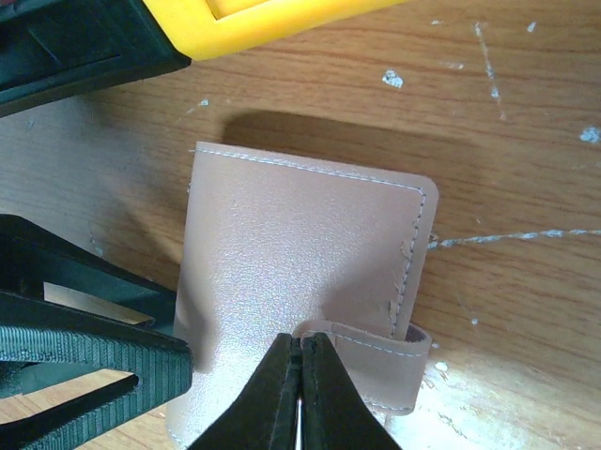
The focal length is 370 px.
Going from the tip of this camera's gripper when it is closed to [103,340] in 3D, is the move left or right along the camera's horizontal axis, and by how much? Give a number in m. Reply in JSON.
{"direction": "left", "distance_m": 0.054}

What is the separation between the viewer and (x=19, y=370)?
0.135m

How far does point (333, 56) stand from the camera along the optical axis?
113mm

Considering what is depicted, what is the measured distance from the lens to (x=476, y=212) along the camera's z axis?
4.00 inches

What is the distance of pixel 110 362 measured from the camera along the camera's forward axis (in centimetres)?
9.9

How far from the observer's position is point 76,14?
9.5 cm

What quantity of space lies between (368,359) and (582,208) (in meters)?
0.067

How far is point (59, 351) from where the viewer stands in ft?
0.303

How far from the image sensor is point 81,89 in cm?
11.7

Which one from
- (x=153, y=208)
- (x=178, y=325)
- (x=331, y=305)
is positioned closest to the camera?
(x=331, y=305)

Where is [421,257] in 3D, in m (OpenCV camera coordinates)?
(0.031, 0.009, 0.093)

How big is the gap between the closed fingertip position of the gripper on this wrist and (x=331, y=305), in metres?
0.013

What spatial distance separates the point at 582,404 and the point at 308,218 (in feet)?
0.288

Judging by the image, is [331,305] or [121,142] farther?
[121,142]

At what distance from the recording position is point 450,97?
10.1 cm

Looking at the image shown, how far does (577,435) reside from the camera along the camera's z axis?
0.097m

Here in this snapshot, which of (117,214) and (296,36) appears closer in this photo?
(296,36)

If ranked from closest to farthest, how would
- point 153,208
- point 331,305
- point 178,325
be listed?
point 331,305 → point 178,325 → point 153,208

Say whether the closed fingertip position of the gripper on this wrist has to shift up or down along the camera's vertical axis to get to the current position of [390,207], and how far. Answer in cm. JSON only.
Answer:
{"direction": "up", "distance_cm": 3.7}

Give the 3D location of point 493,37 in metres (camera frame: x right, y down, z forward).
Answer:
(0.051, -0.049, 0.096)

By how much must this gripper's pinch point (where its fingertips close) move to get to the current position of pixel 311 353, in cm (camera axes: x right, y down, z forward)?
(0.1, -0.5, -1.9)

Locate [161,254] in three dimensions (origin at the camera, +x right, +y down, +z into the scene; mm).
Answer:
(-56, 13, 148)

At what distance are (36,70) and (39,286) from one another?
0.248 ft

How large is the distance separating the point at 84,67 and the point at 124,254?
7.8 cm

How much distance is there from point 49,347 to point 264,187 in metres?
0.068

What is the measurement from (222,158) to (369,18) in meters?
0.060

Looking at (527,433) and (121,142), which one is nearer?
(527,433)
